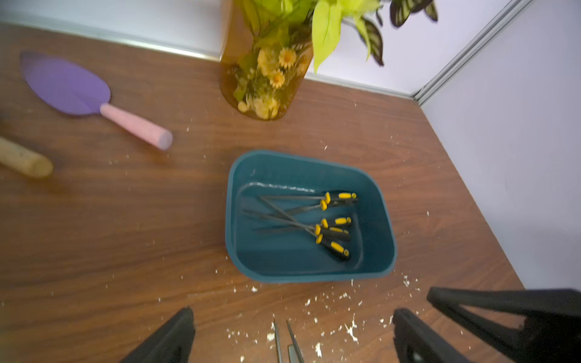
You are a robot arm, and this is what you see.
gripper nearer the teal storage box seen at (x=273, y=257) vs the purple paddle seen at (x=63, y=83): teal storage box
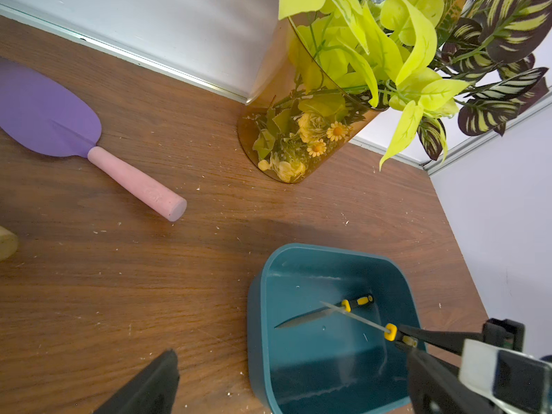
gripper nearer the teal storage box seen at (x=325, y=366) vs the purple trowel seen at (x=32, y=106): teal storage box
